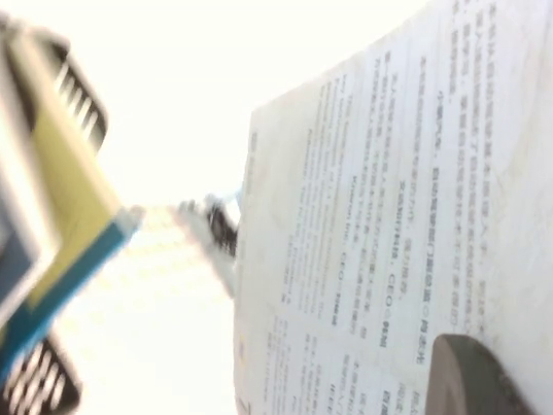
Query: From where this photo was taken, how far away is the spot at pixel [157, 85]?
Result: That's 70.9 centimetres.
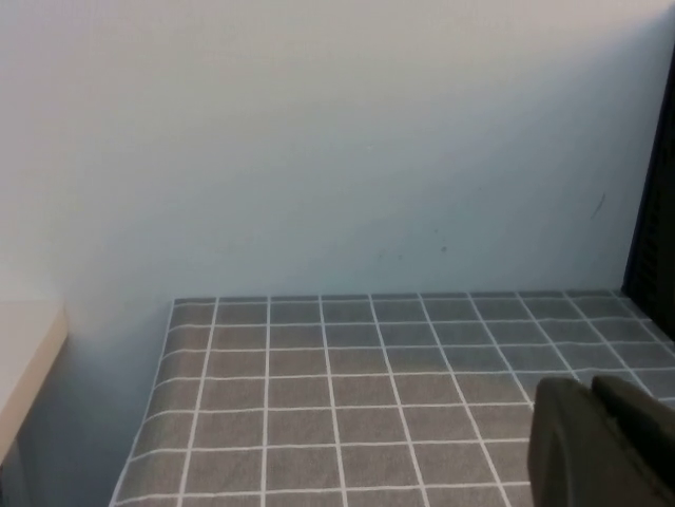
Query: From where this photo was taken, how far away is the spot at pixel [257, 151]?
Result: That's 58.3 centimetres.
